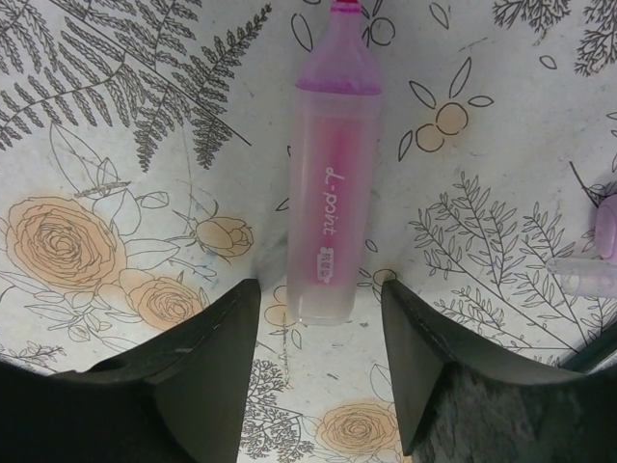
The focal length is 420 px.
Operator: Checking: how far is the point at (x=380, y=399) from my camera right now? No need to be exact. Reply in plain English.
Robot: The point at (x=380, y=399) sits 18 centimeters from the camera.
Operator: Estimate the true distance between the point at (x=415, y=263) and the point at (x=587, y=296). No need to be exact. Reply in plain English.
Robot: The straight-line distance between the point at (x=415, y=263) and the point at (x=587, y=296) is 6 centimeters.
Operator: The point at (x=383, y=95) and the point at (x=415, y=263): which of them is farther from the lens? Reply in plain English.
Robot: Of the two, the point at (x=383, y=95) and the point at (x=415, y=263), the farther is the point at (x=415, y=263).
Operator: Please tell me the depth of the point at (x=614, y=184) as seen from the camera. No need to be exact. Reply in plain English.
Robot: The camera is separated from the point at (x=614, y=184) by 13 centimeters.
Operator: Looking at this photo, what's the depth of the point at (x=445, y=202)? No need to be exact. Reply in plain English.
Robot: The z-distance from the camera to the point at (x=445, y=202) is 13 centimeters.
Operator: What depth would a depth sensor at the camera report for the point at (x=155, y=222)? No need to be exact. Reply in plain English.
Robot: In this image, the depth of the point at (x=155, y=222) is roughly 14 centimeters.
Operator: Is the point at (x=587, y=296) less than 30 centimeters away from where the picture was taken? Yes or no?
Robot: yes
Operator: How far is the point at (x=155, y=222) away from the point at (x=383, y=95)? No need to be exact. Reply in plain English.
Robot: Taking depth into account, the point at (x=155, y=222) and the point at (x=383, y=95) are 8 centimeters apart.
